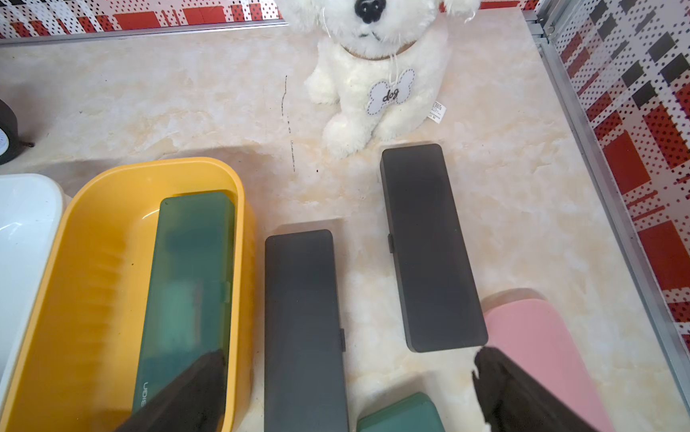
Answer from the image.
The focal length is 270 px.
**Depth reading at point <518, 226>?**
0.30m

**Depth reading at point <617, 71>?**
0.35m

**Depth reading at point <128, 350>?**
0.26m

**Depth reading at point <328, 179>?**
0.32m

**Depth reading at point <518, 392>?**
0.08m

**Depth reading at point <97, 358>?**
0.25m

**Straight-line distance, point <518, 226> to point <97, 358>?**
0.44m

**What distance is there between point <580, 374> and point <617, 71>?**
0.36m

